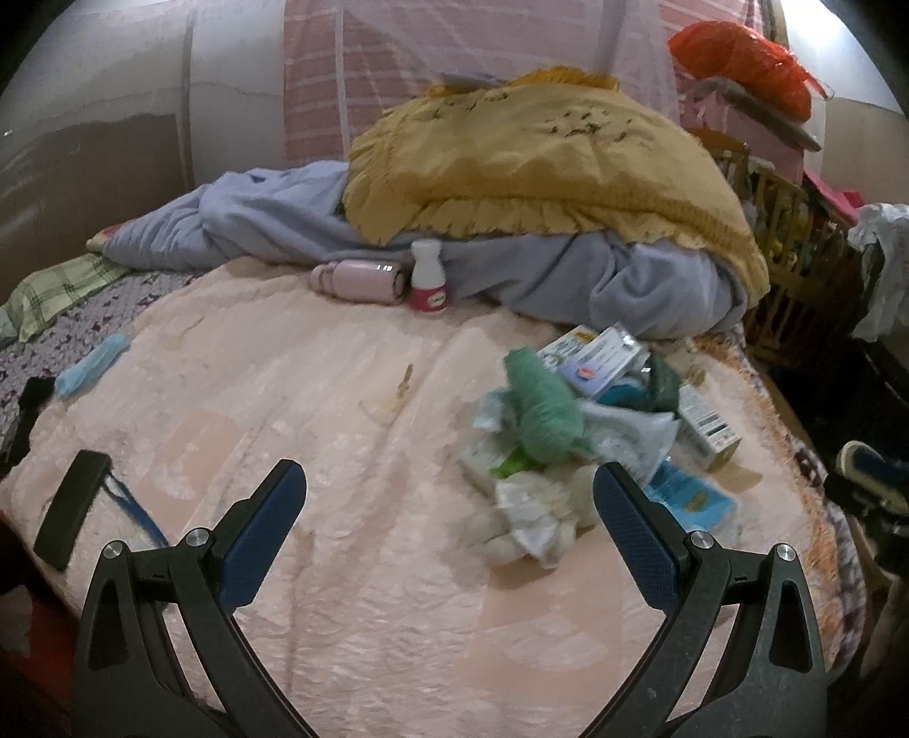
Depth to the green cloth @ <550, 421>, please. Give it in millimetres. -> 250 millimetres.
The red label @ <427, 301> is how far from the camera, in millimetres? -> 490 millimetres.
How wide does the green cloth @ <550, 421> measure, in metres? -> 0.047 metres.
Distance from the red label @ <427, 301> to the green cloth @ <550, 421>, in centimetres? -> 29.6 centimetres.
